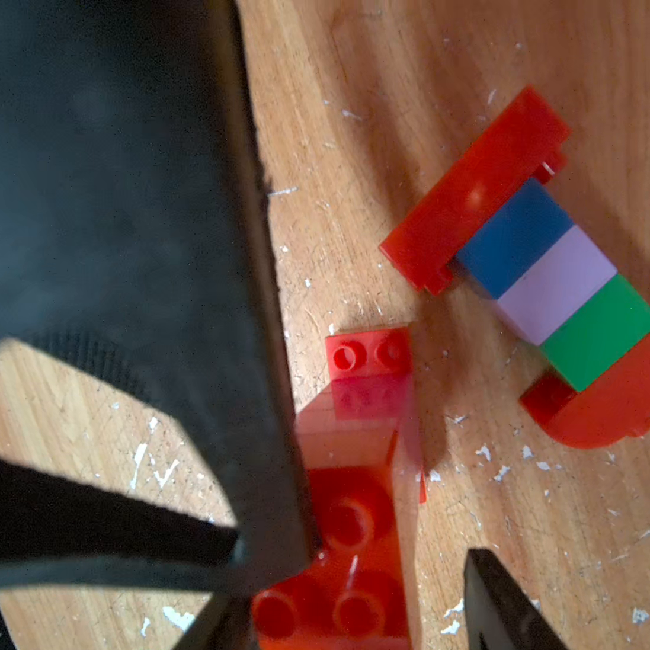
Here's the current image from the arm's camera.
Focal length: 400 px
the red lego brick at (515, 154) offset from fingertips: Right 44 mm, up 83 mm, forward 71 mm.
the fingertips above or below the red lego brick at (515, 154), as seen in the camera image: Below.
